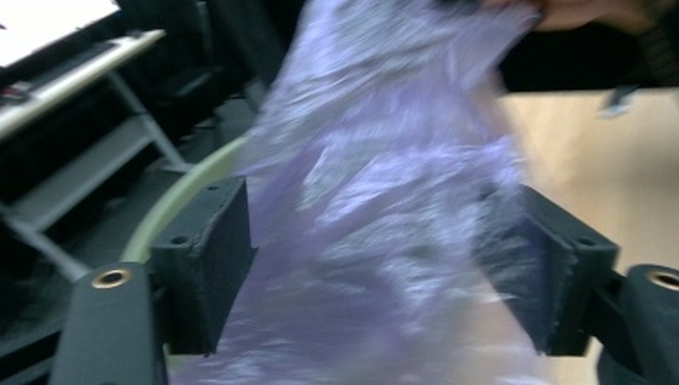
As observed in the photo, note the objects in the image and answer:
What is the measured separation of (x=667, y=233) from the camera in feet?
1.105

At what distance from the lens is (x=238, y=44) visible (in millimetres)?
1517

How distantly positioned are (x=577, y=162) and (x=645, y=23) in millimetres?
179

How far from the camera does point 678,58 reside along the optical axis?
0.939 ft

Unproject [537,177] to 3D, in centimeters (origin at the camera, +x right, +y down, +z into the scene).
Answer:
(22.6, -1.7, 43.1)

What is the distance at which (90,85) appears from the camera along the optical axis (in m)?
1.853

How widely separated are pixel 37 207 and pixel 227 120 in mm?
1140

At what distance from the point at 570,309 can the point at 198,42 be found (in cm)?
227.1

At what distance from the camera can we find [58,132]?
177.6 centimetres

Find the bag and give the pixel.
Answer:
(381,163)

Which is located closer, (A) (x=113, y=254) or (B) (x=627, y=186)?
(B) (x=627, y=186)

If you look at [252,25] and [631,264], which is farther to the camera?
[252,25]

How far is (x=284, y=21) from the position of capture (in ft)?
4.868

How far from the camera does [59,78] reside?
1.470 metres

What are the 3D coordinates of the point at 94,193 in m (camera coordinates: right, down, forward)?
(-1.323, 0.005, 1.992)

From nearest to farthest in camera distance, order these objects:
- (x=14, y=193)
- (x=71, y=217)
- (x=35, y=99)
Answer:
(x=35, y=99) → (x=14, y=193) → (x=71, y=217)

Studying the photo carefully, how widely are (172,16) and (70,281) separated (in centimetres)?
139.6

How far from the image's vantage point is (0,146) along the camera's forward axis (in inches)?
63.15
